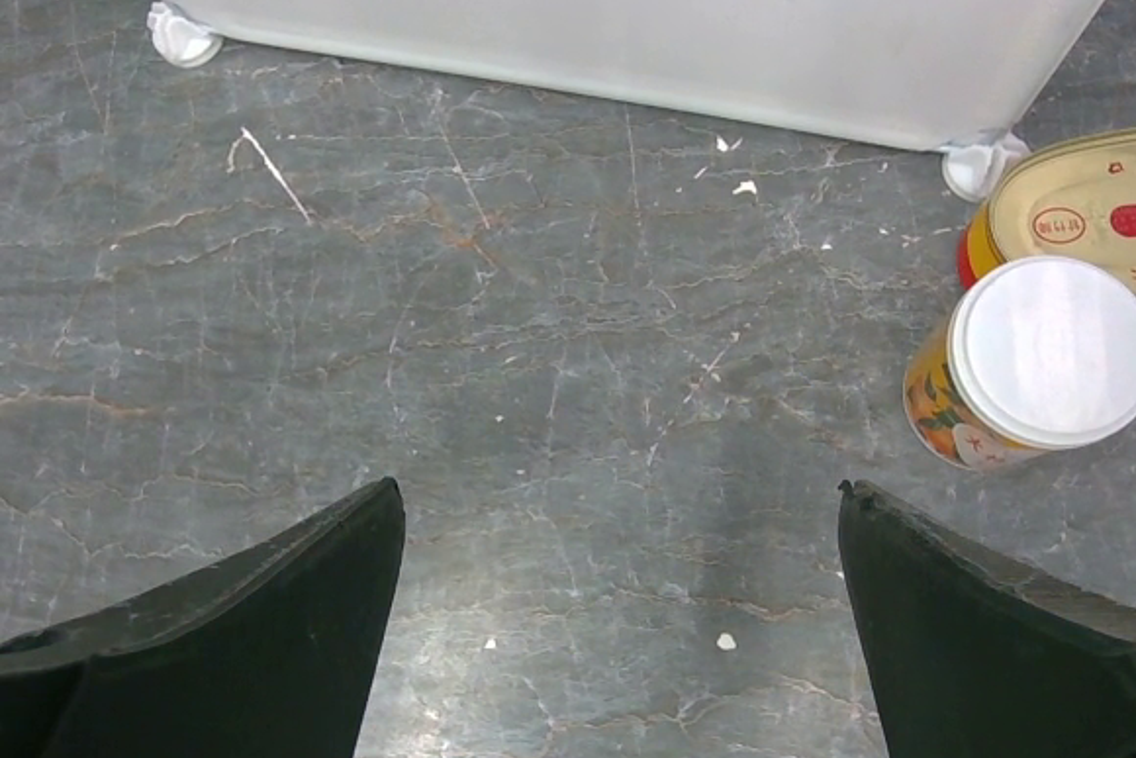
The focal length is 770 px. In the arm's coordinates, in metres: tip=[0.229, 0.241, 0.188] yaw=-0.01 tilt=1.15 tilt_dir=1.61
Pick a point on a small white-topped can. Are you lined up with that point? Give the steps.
Small white-topped can: pixel (1042, 361)
Where the gripper would land if lowered straight down: (666, 568)
Error right in the picture ≈ 0.129 m
Error up in the picture ≈ 0.061 m
Picture right, in the arm's axes = (cos(yaw), sin(yaw)) = (cos(-0.01), sin(-0.01)) = (1.000, -0.010)
Picture up, in the arm's axes = (-sin(yaw), cos(yaw)) = (0.010, 1.000)
Move = error right × picture right + error up × picture up = 0.129 × (1.000, -0.010) + 0.061 × (0.010, 1.000) = (0.130, 0.060) m
Goal = tip + move = (0.229, 0.241) + (0.130, 0.060) = (0.359, 0.301) m
Length of the move = √(0.130² + 0.060²) = 0.143 m
Lined up (within 0.02 m)? 0.143 ≥ 0.02, so no
